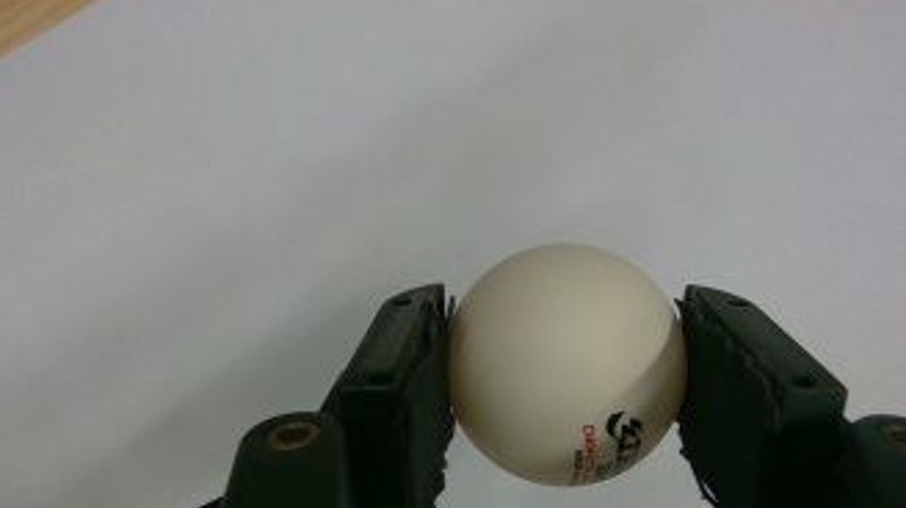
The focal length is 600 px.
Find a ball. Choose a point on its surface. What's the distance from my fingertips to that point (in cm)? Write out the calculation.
Where the fingertips would meet: pixel (559, 354), depth ≈ 11.4 cm
Ball: pixel (567, 363), depth ≈ 8.5 cm
Forward = object depth − fingertip depth = 8.5 − 11.4 = -2.9 cm
Right of the fingertips ≈ -0.1 cm
Down from the fingertips ≈ -0.1 cm
Straight-line distance = √(forward² + right² + down²) = √((-2.9)² + (-0.1)² + (-0.1)²) = 2.9 cm
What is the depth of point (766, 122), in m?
0.236
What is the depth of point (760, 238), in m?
0.224
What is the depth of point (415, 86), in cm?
22.7
